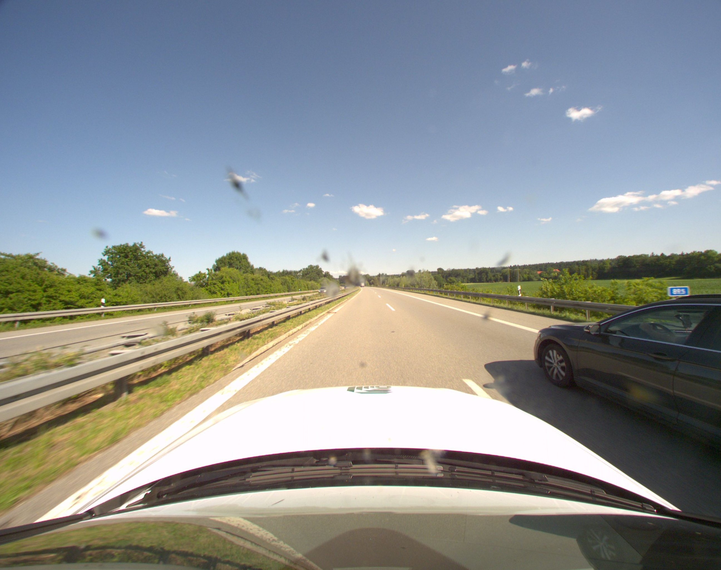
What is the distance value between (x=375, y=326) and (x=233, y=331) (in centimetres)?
527

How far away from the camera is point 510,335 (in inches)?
306

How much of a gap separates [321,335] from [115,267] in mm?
41084

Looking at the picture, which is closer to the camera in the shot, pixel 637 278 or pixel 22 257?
pixel 637 278

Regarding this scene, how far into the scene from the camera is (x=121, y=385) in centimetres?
380

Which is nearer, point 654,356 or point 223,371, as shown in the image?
point 654,356

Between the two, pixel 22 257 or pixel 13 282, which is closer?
pixel 13 282

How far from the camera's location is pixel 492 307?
52.3 feet

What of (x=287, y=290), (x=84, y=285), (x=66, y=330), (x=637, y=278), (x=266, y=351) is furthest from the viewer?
(x=287, y=290)

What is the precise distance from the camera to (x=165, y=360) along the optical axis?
414 centimetres

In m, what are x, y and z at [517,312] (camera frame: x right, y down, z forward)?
(7.24, 1.40, 12.87)

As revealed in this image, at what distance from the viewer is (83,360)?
3325mm

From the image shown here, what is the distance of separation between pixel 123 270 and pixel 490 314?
43385 mm

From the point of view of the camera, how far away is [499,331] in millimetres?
8387

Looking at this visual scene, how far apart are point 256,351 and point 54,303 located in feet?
62.4

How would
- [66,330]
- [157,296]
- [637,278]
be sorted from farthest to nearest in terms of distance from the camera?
[157,296] > [637,278] > [66,330]

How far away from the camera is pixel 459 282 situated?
48.3m

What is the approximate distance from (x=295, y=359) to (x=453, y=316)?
349 inches

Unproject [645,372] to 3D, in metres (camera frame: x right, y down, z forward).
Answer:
(2.93, 0.91, 2.82)

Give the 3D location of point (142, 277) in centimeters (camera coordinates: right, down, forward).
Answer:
(-2950, -75, 3562)

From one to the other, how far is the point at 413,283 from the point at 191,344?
7171cm

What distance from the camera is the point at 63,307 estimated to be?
16563 millimetres

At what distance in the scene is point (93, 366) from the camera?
3.02 meters
